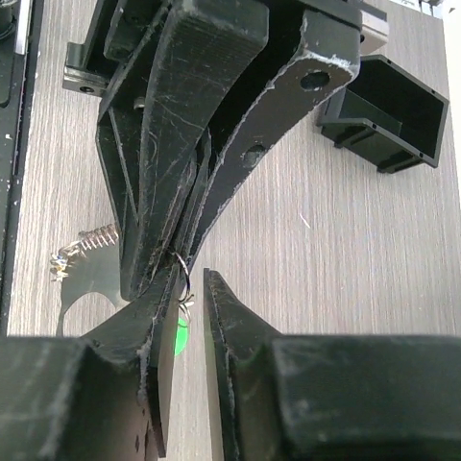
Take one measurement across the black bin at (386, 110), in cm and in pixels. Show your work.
Actual span ≈ 13.2 cm
Edges: (366, 158), (419, 80)
Span in the image = √((419 − 366)² + (158 − 80)²) = 94 px
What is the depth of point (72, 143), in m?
0.445
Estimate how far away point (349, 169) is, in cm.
58.0
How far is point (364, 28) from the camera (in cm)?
10.8
